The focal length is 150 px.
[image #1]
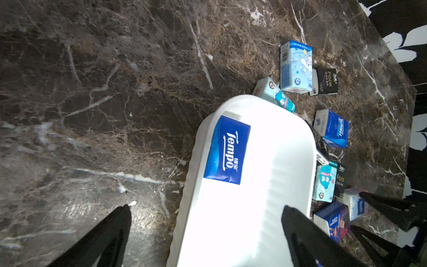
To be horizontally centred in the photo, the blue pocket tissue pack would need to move left.
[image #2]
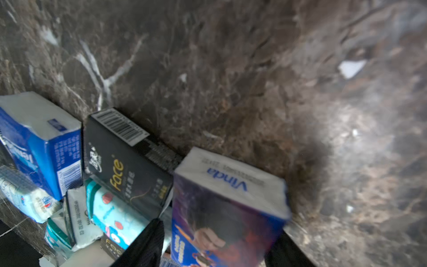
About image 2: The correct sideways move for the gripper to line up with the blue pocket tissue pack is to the left.
